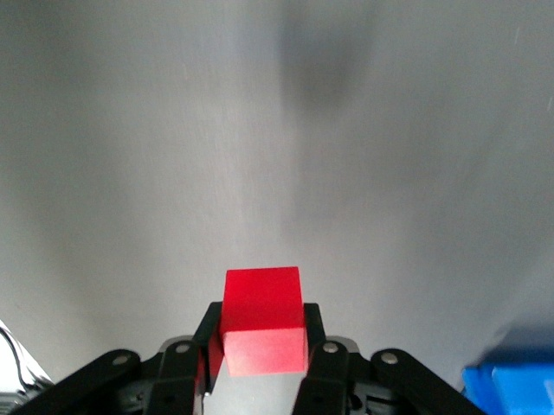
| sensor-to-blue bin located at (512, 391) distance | 36.5 centimetres. |
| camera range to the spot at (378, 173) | 25.4 centimetres. |
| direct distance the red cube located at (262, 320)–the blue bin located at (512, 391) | 38.5 centimetres. |
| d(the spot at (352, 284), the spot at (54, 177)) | 27.4 centimetres. |
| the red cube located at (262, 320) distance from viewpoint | 13.1 centimetres. |
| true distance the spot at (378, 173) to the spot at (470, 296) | 18.8 centimetres. |
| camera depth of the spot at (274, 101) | 22.1 centimetres. |
